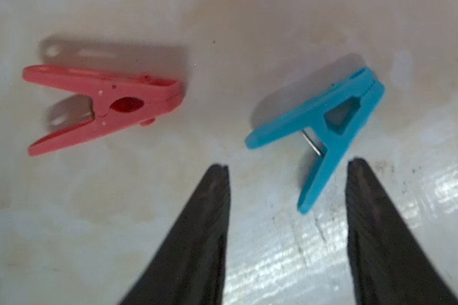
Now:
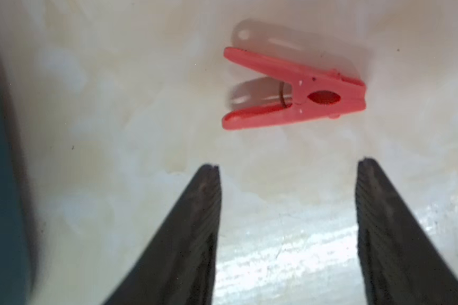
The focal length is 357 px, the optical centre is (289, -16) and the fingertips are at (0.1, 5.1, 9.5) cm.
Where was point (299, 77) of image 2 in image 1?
[99, 87]
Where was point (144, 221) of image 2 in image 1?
out of view
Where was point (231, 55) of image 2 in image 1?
[30, 75]
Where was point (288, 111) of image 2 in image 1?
[92, 126]
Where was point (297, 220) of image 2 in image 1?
[132, 240]
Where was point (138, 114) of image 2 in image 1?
out of view
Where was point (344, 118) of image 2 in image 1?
[160, 123]
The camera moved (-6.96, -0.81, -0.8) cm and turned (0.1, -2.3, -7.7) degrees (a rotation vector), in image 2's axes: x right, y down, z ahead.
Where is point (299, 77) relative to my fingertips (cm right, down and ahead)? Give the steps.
Same point in image 1: (99, 87)
Lens distortion: small
Corrected for the turn = (99, 87) rotated by (-0.1, 2.3, 7.7) degrees = (105, 61)
Parallax in x = 105 - 299 = -194 px
Pixels from centre = 105 - 289 = -184 px
Depth = (focal length * move right - pixels from centre * move ahead) / parallax = (357 * (-6.96) - (-184) * (-0.8)) / (-194) = (-2484.72 - 147.2) / (-194) = -2631.92 / (-194) = 13.6 cm
Right of the camera ≈ 0.4 cm
Down from the camera ≈ 3.3 cm
Offset = (right, down, depth) - fingertips = (0.4, 3.3, 13.6) - (0.1, 5.1, 9.5) = (0.3, -1.8, 4.1) cm
Between the fingers? no
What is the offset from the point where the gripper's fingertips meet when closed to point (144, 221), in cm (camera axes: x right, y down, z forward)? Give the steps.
Same point in image 1: out of view, so can't triangulate
Depth by eye ≈ 15.3 cm
Right of the camera ≈ -6.2 cm
Down from the camera ≈ 9.5 cm
Offset = (right, down, depth) - fingertips = (-6.2, 9.5, 15.3) - (0.1, 5.1, 9.5) = (-6.3, 4.4, 5.8) cm
Between the fingers? no
